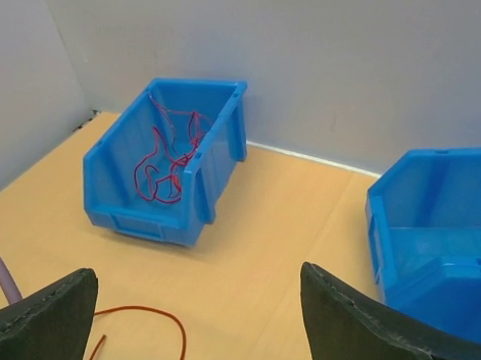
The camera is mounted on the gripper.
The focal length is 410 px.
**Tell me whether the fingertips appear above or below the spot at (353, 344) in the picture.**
In the picture, the fingertips are above the spot at (353, 344).

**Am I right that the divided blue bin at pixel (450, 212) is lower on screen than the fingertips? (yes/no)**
No.

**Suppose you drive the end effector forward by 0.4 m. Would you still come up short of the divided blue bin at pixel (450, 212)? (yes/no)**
No

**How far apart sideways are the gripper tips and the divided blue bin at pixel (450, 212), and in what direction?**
Best guess: 0.278 m to the right.

